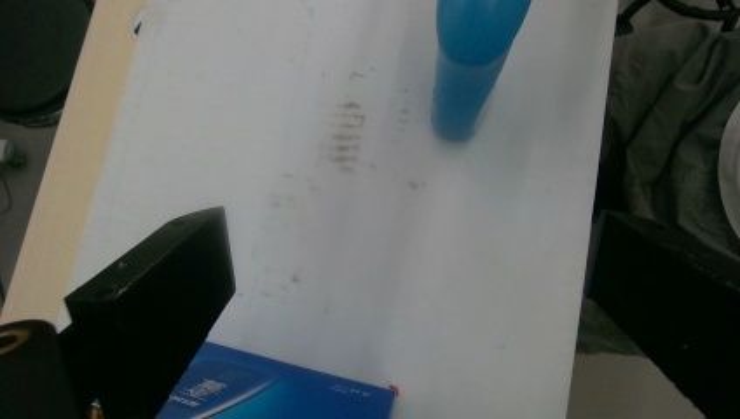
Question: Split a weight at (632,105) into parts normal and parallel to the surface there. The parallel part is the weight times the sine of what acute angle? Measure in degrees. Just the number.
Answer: 19

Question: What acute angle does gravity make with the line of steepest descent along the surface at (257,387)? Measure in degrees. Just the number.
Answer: 2

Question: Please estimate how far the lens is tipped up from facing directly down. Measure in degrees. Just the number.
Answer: 12

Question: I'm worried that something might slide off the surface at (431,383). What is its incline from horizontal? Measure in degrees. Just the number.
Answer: 0

